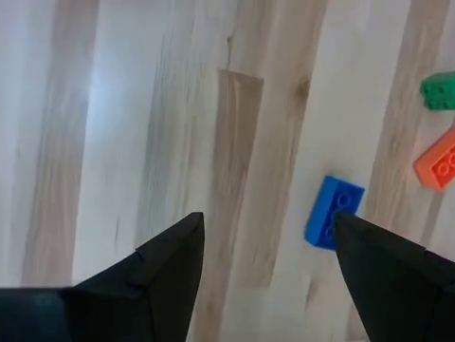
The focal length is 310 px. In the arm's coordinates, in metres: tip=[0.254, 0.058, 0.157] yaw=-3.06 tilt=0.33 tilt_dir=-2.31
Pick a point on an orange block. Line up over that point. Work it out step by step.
Orange block: pixel (448, 157)
Spot straight below the gripper: (207, 175)
Offset right in the picture ≈ 0.242 m
Offset up in the picture ≈ 0.010 m
Picture right, in the arm's axes = (cos(yaw), sin(yaw)) = (cos(-3.06), sin(-3.06)) = (-0.997, -0.082)
Picture up, in the arm's axes = (-sin(yaw), cos(yaw)) = (0.082, -0.997)
Move = offset right × picture right + offset up × picture up = 0.242 × (-0.997, -0.082) + 0.010 × (0.082, -0.997) = (-0.240, -0.030) m
New position = tip + move = (0.254, 0.058) + (-0.240, -0.030) = (0.014, 0.028) m
Length of the move = √((-0.240)² + (-0.030)²) = 0.242 m
Lined up before moving (within 0.02 m)? 0.242 ≥ 0.02, so no
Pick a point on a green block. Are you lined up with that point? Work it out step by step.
Green block: pixel (444, 88)
Spot straight below the gripper: (207, 175)
Offset right in the picture ≈ 0.219 m
Offset up in the picture ≈ 0.075 m
Picture right, in the arm's axes = (cos(yaw), sin(yaw)) = (cos(-3.06), sin(-3.06)) = (-0.997, -0.082)
Picture up, in the arm's axes = (-sin(yaw), cos(yaw)) = (0.082, -0.997)
Move = offset right × picture right + offset up × picture up = 0.219 × (-0.997, -0.082) + 0.075 × (0.082, -0.997) = (-0.212, -0.093) m
New position = tip + move = (0.254, 0.058) + (-0.212, -0.093) = (0.042, -0.035) m
Length of the move = √((-0.212)² + (-0.093)²) = 0.232 m
Lined up (within 0.02 m)? 0.232 ≥ 0.02, so no
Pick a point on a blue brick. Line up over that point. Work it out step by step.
Blue brick: pixel (341, 194)
Spot straight below the gripper: (207, 175)
Offset right in the picture ≈ 0.118 m
Offset up in the picture ≈ -0.020 m
Picture right, in the arm's axes = (cos(yaw), sin(yaw)) = (cos(-3.06), sin(-3.06)) = (-0.997, -0.082)
Picture up, in the arm's axes = (-sin(yaw), cos(yaw)) = (0.082, -0.997)
Move = offset right × picture right + offset up × picture up = 0.118 × (-0.997, -0.082) + (-0.020) × (0.082, -0.997) = (-0.119, 0.010) m
New position = tip + move = (0.254, 0.058) + (-0.119, 0.010) = (0.135, 0.068) m
Length of the move = √((-0.119)² + 0.010²) = 0.119 m
Lined up before moving (within 0.02 m)? 0.119 ≥ 0.02, so no
